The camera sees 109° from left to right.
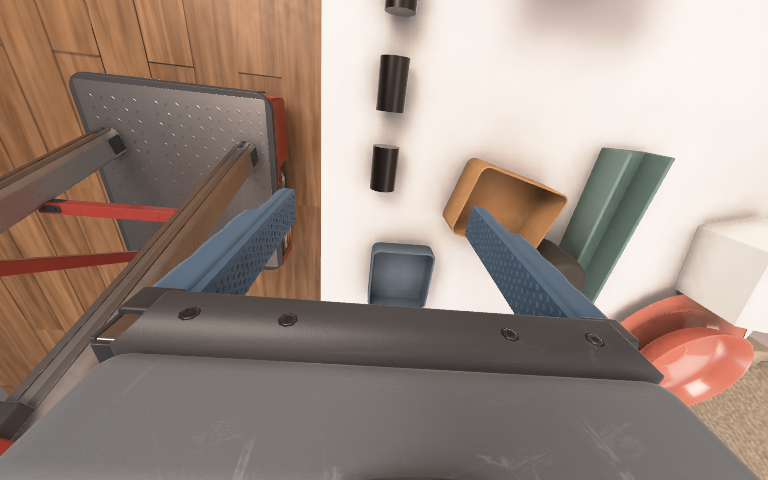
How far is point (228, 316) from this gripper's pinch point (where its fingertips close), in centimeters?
14.8

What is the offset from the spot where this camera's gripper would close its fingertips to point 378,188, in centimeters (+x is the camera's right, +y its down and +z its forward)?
(-0.6, -4.3, 13.3)

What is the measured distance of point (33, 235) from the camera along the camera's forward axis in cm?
113.9

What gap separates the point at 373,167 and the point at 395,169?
27mm

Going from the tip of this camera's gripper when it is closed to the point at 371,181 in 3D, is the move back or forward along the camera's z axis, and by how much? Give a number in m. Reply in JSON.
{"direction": "forward", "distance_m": 0.137}

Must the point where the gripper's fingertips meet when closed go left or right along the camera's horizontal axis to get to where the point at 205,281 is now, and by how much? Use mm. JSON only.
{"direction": "left", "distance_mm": 62}

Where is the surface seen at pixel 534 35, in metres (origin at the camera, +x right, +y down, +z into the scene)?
(0.164, -0.223, 0.304)

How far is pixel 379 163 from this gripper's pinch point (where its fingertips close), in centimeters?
13.9

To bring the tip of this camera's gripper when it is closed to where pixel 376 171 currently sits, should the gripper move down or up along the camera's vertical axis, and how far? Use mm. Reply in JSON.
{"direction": "up", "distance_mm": 62}

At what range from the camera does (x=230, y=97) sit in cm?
78.0

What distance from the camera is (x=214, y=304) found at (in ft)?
0.239

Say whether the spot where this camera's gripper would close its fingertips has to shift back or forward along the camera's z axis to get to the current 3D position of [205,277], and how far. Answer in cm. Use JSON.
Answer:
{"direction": "back", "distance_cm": 10.7}

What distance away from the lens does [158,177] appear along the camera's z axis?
87.0 centimetres

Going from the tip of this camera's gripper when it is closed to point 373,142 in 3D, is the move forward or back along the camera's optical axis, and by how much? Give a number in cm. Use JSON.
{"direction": "forward", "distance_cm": 14.0}

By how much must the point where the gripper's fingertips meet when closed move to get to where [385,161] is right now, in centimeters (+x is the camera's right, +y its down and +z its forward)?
(0.2, -7.1, 11.8)

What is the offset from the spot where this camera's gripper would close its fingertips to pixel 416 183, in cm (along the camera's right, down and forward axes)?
(4.4, -5.6, 16.6)

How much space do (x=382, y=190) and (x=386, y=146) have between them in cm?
5.2

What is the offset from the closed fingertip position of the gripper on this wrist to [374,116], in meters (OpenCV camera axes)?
(-0.011, -0.128, 0.126)

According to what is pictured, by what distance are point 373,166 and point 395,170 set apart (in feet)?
0.089

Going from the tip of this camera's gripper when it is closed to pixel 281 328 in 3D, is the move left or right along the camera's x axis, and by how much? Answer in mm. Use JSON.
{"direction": "left", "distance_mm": 25}
